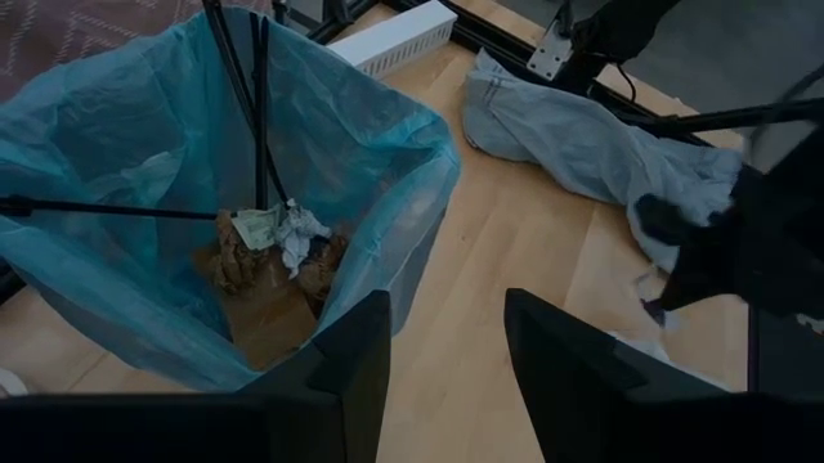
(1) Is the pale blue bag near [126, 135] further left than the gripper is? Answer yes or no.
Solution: yes
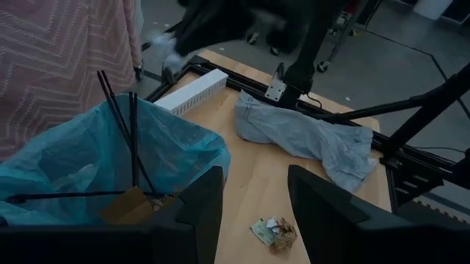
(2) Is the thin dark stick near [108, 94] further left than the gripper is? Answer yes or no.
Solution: yes
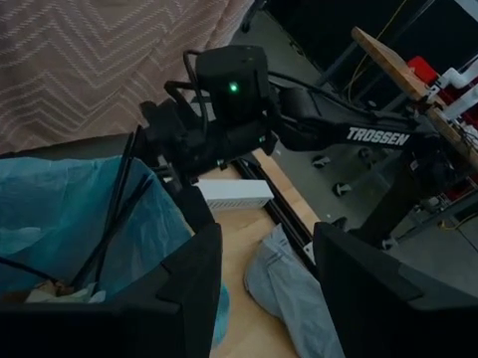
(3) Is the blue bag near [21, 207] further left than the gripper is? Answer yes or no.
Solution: yes
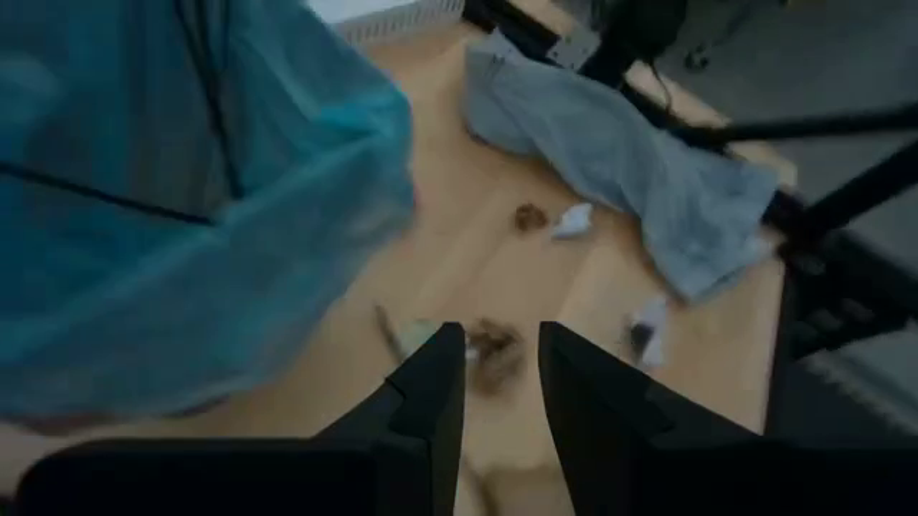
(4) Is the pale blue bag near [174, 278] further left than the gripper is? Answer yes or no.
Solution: yes
